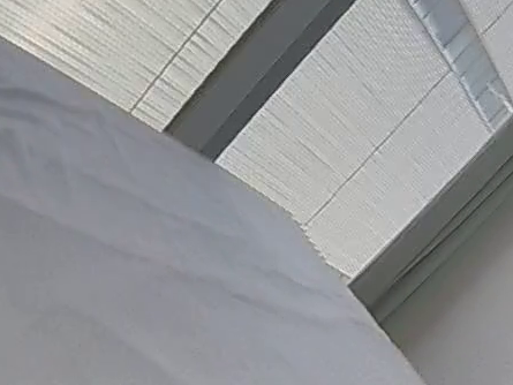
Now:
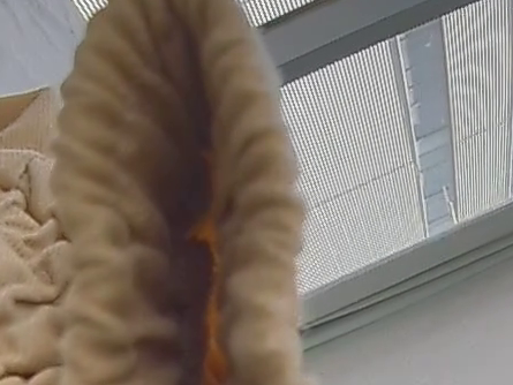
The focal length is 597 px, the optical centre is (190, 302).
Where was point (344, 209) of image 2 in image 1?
[404, 141]
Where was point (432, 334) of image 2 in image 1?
out of view
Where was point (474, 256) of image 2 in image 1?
out of view
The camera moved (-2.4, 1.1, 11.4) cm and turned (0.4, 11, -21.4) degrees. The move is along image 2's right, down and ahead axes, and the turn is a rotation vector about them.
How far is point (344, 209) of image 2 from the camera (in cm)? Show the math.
In image 1: (404, 141)
Lens distortion: too large to triangulate
Depth ≈ 185.5 cm
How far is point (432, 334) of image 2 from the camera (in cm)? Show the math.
In image 1: out of view, so can't triangulate
Depth ≈ 206.9 cm
